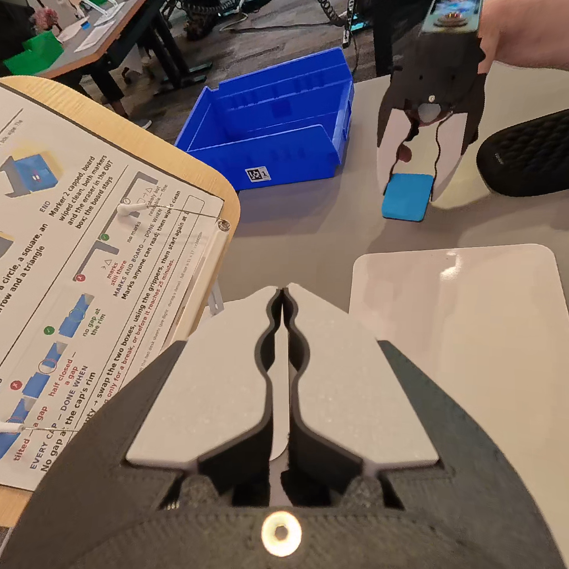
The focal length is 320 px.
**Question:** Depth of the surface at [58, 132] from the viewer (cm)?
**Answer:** 29.8 centimeters

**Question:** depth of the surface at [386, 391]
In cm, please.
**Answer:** 7.6 centimeters

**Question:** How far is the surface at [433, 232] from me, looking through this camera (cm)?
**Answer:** 44.6 centimeters

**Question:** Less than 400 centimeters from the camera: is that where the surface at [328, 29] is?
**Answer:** Yep

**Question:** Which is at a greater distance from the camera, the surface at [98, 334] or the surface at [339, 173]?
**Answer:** The surface at [339, 173]

